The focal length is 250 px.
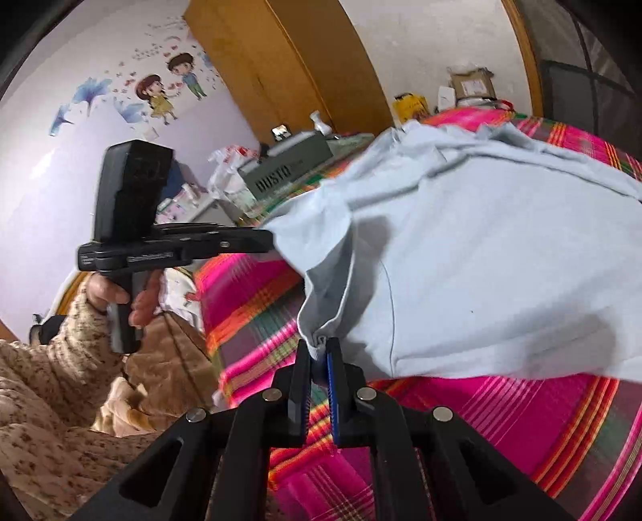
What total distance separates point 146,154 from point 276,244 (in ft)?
0.457

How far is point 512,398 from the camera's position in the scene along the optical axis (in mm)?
97

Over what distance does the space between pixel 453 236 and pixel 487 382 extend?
12.5 cm

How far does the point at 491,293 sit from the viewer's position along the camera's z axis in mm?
134

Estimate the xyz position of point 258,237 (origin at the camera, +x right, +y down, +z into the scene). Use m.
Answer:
(-0.049, -0.035, 0.193)

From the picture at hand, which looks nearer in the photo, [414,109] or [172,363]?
[172,363]

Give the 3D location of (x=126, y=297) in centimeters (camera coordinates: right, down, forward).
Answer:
(-16.8, 1.4, 16.8)

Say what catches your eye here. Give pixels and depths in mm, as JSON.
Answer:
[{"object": "grey box", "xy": [285, 168], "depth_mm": 767}]

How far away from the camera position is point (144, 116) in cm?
107.2

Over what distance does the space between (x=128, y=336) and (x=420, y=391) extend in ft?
0.855

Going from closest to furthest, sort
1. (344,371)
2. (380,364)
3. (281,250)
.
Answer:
(344,371) → (380,364) → (281,250)

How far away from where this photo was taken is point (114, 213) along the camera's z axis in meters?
0.133

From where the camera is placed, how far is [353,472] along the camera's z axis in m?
0.111

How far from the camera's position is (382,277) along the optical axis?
18.0 centimetres

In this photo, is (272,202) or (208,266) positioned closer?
(208,266)

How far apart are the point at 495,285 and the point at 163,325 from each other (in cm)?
90.4

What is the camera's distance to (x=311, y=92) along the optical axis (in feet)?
3.148

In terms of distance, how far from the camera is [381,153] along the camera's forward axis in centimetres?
35.2
